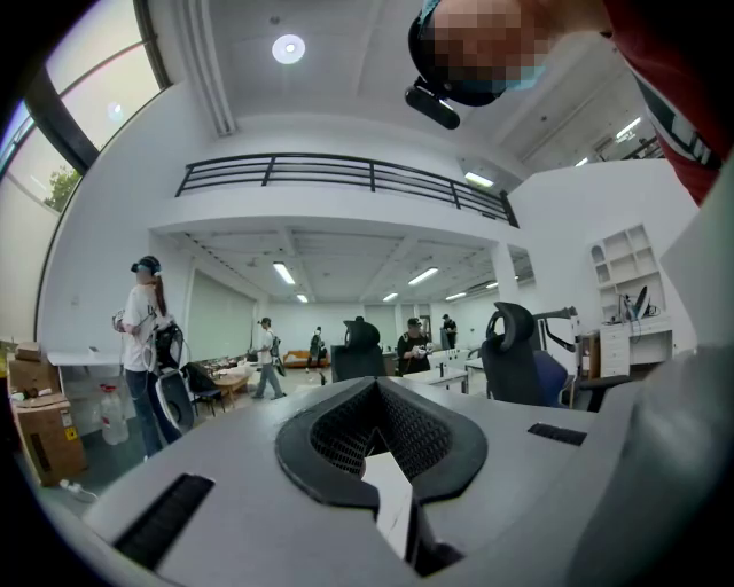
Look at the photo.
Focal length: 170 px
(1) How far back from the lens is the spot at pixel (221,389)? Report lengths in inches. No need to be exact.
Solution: 79
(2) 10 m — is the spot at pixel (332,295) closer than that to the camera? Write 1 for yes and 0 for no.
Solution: 1
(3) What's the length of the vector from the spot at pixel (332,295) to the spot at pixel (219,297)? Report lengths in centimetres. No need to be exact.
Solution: 341
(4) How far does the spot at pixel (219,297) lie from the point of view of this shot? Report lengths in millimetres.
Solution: 3179
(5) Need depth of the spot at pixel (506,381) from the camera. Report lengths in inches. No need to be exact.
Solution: 15
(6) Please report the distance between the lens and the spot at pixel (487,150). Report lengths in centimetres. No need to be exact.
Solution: 318
